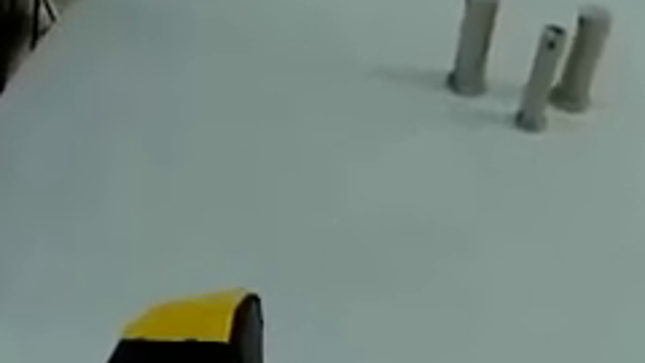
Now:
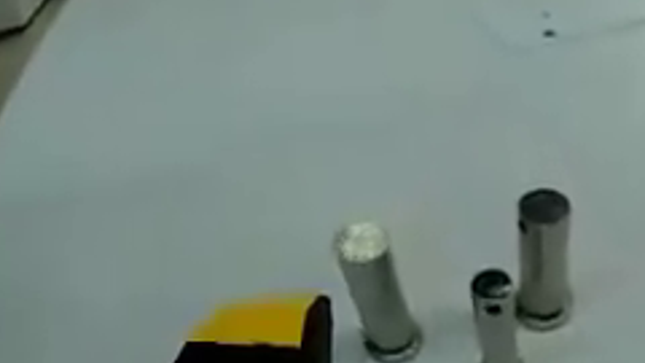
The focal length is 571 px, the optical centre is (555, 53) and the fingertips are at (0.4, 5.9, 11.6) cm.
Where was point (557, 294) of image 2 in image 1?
[580, 96]
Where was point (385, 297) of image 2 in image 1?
[484, 37]
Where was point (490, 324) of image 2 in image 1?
[544, 57]
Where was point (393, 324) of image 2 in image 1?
[476, 64]
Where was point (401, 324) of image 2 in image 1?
[480, 67]
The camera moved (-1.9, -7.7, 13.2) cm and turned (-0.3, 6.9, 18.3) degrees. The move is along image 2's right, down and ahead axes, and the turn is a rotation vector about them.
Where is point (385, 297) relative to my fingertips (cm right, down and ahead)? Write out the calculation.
Match in image 1: (484, 37)
Lens distortion: too large to triangulate
Depth: about 18.5 cm
Right of the camera: about -6.1 cm
Down from the camera: about 8.8 cm
Offset = (right, down, depth) - fingertips = (-6.1, 8.8, 18.5) - (0.4, 5.9, 11.6) = (-6.5, 2.9, 6.9) cm
Between the fingers? no
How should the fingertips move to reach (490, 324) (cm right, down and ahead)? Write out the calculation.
Match in image 1: (544, 57)
Lens distortion: too large to triangulate
Depth: about 17.2 cm
Right of the camera: about -2.1 cm
Down from the camera: about 8.9 cm
Offset = (right, down, depth) - fingertips = (-2.1, 8.9, 17.2) - (0.4, 5.9, 11.6) = (-2.5, 3.0, 5.6) cm
Between the fingers? no
